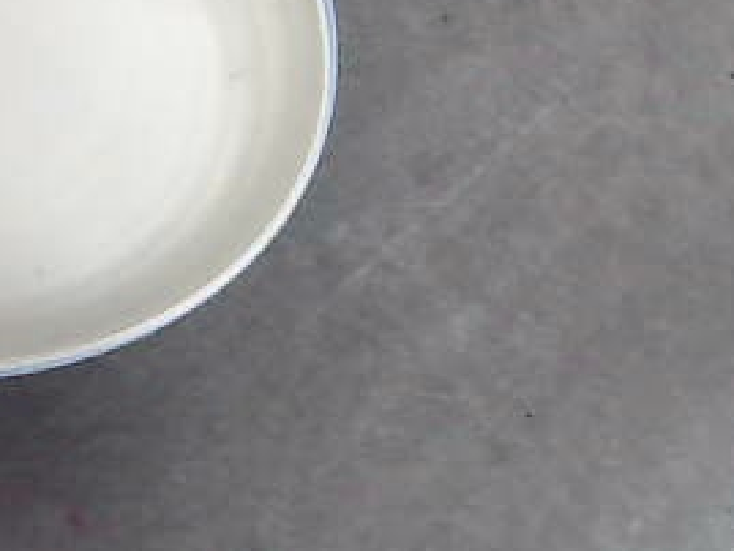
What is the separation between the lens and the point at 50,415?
12.50 inches

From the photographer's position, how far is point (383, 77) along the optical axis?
0.382 m

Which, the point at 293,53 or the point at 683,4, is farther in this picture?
the point at 683,4

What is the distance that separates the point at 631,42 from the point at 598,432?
142 mm

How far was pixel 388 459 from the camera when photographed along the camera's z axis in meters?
0.343

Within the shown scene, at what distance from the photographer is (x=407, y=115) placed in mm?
381

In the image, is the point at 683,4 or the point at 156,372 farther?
the point at 683,4

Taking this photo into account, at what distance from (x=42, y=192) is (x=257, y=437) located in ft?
0.266

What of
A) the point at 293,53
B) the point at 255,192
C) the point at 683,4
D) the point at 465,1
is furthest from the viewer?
the point at 683,4

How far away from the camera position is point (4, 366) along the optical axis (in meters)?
0.283

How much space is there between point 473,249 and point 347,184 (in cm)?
4.2

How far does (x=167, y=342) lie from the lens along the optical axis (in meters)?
0.335

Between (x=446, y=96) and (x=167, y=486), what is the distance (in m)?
0.147

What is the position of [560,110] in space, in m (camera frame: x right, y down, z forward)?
(0.063, -0.054, 0.403)

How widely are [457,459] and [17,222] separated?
0.426 feet

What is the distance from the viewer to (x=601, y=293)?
38.6 centimetres

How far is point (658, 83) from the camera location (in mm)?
422

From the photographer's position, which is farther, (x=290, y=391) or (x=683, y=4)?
(x=683, y=4)

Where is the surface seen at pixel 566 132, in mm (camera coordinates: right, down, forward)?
(64, -47, 401)

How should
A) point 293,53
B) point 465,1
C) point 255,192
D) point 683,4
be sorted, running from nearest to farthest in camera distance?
point 255,192 → point 293,53 → point 465,1 → point 683,4

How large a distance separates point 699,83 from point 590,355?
0.118m

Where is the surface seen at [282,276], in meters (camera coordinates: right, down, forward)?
(-0.023, 0.000, 0.351)

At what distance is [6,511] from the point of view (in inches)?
12.08
